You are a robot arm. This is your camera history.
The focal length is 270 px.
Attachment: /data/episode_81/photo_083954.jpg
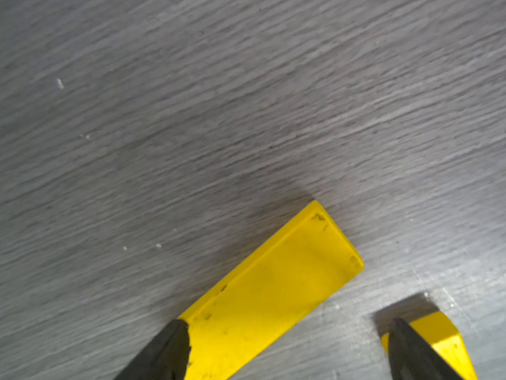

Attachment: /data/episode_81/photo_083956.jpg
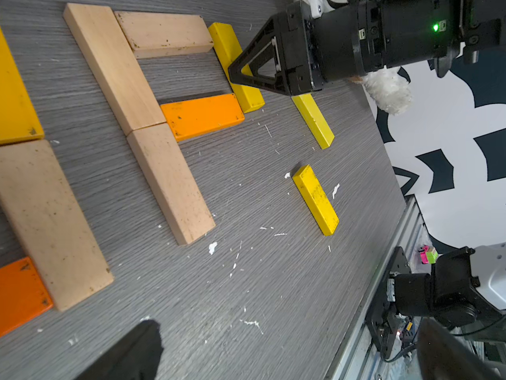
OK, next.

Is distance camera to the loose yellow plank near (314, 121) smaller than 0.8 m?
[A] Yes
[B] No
[A] Yes
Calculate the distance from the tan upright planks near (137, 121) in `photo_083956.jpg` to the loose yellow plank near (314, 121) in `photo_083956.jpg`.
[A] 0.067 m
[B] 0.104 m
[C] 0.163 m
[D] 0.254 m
[D] 0.254 m
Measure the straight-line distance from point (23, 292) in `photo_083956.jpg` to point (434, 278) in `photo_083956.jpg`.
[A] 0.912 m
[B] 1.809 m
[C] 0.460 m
[C] 0.460 m
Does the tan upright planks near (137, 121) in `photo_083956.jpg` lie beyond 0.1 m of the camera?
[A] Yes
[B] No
[A] Yes
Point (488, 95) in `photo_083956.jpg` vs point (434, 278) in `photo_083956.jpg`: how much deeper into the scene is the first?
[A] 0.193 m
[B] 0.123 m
[B] 0.123 m
